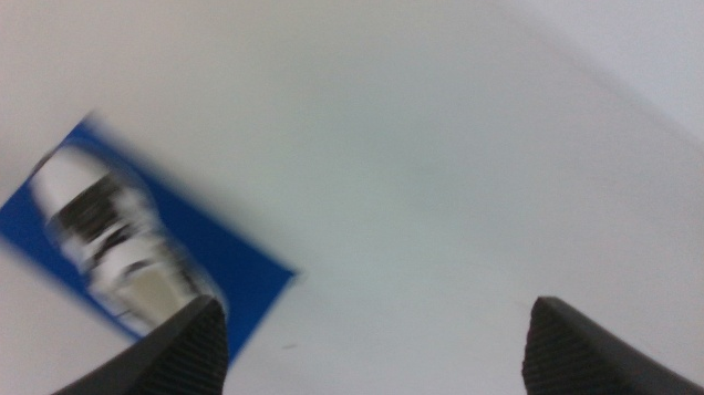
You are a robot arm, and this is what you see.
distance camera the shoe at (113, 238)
Around 30.2 centimeters.

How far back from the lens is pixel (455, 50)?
Around 45.9 centimeters.

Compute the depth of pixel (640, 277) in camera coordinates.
Around 42.3 centimeters.

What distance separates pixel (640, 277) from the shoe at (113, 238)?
Around 40.6 centimeters.

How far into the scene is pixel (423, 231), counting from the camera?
Around 41.0 centimeters.

